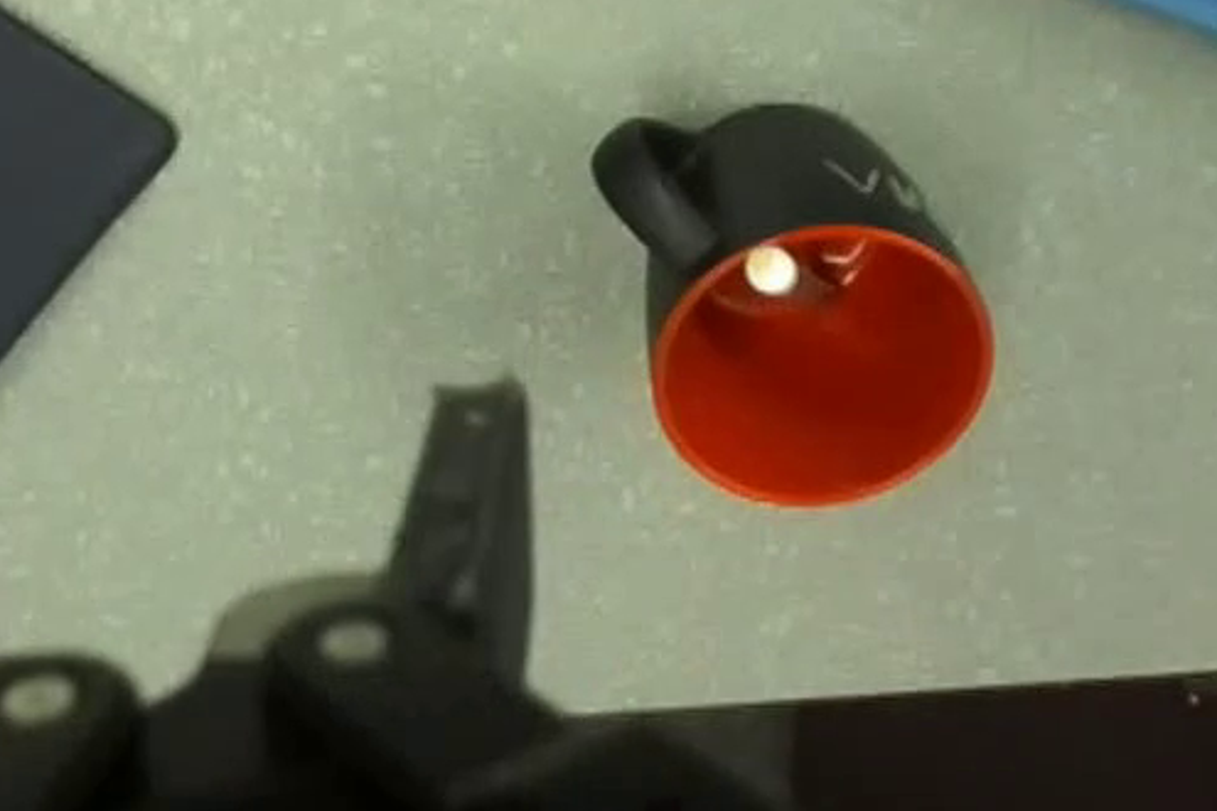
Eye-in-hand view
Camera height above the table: 45.9 cm
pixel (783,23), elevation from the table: 0.0 cm
